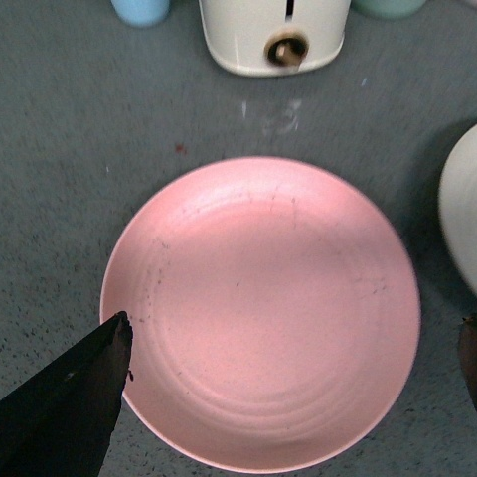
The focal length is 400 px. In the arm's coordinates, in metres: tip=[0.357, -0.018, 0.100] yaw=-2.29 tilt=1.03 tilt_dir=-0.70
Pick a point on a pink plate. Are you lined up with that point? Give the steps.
Pink plate: at (261, 278)
Spot straight below the gripper: (270, 411)
Gap right in the picture ≈ -0.007 m
Gap up in the picture ≈ 0.096 m
Picture right, in the arm's axes = (cos(yaw), sin(yaw)) = (cos(-2.29), sin(-2.29)) = (-0.659, -0.752)
Picture up, in the arm's axes = (-sin(yaw), cos(yaw)) = (0.752, -0.659)
Move = gap right × picture right + gap up × picture up = -0.007 × (-0.659, -0.752) + 0.096 × (0.752, -0.659) = (0.077, -0.058) m
Goal = tip + move = (0.357, -0.018) + (0.077, -0.058) = (0.434, -0.076) m
Distance to move = √(0.077² + (-0.058)²) = 0.096 m
Lined up (within 0.02 m)? 0.096 ≥ 0.02, so no
